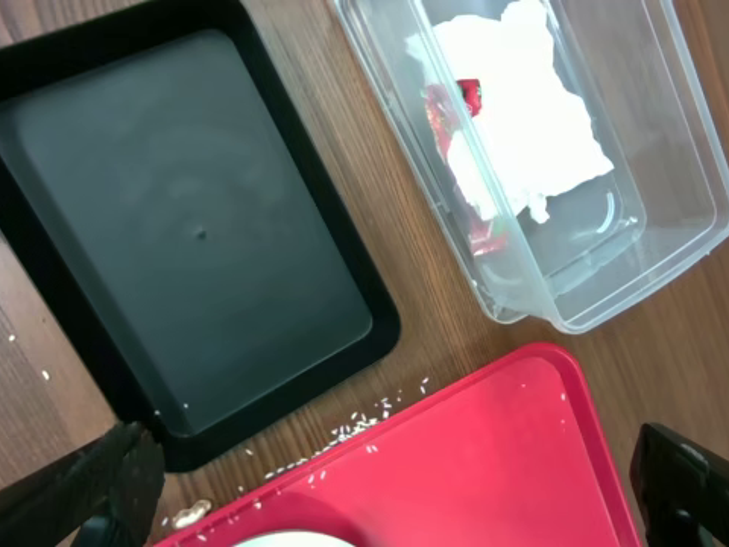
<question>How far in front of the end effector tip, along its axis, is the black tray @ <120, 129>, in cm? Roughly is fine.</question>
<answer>About 27 centimeters.</answer>
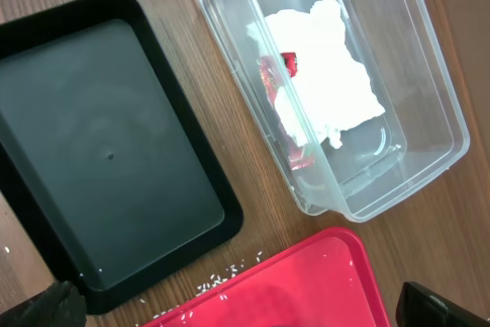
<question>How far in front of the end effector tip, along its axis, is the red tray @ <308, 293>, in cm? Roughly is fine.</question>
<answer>About 25 centimeters.</answer>
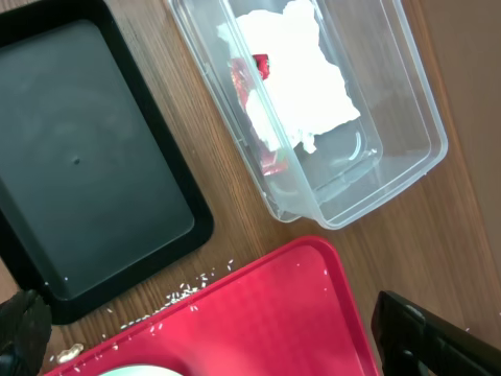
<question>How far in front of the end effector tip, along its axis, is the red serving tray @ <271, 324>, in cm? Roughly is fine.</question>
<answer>About 23 centimeters.</answer>
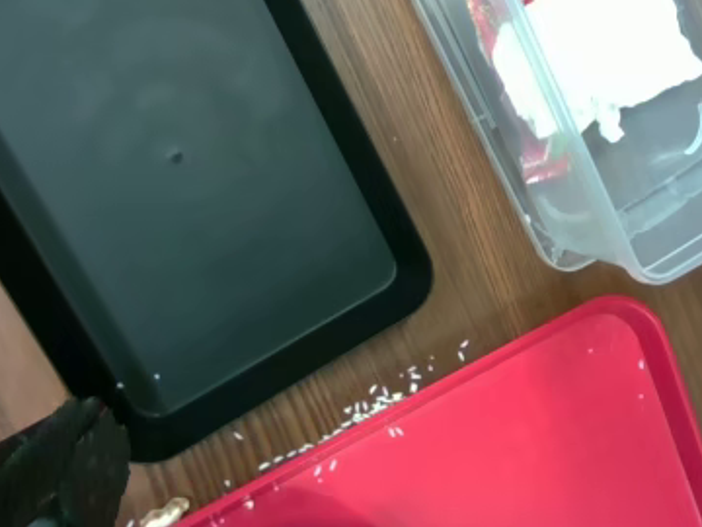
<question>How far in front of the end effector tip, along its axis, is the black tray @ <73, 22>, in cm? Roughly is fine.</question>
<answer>About 27 centimeters.</answer>
